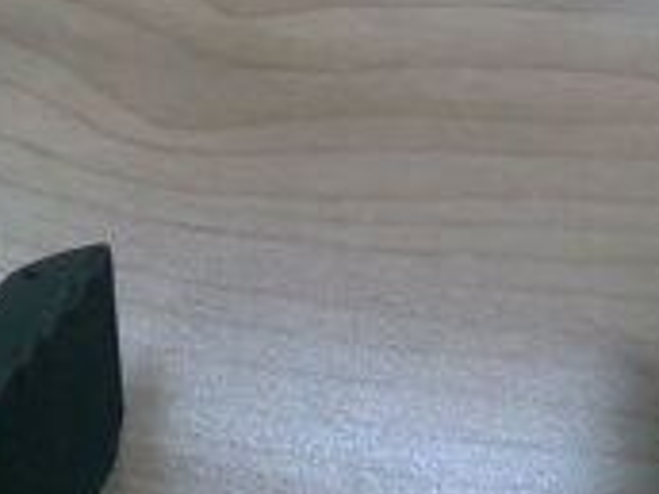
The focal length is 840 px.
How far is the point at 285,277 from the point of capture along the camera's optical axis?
0.381ft

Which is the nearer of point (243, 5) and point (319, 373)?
point (319, 373)

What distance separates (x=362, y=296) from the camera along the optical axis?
0.115m

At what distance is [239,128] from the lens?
12.9 cm

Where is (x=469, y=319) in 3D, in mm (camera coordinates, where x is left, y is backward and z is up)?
(-19, -113, -10)

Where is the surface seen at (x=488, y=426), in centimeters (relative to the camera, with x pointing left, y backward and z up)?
(-2.0, -10.6, -2.3)

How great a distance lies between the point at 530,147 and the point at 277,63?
0.042m

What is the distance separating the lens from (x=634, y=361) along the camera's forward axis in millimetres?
110

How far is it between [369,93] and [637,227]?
0.045m

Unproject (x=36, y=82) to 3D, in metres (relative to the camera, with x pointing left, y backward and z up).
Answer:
(0.047, -0.134, 0.026)

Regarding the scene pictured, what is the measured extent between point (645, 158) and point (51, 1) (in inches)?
3.97

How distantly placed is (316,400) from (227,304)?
18 millimetres

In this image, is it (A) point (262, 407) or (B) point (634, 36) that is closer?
(A) point (262, 407)

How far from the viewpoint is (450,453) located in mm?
104

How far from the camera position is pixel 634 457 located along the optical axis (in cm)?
10.4

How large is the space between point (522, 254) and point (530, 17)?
4.6 centimetres

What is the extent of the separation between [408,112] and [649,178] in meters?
0.038

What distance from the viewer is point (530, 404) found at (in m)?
0.107

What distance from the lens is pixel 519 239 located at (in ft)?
0.391

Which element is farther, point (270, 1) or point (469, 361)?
point (270, 1)

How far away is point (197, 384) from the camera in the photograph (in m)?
0.109
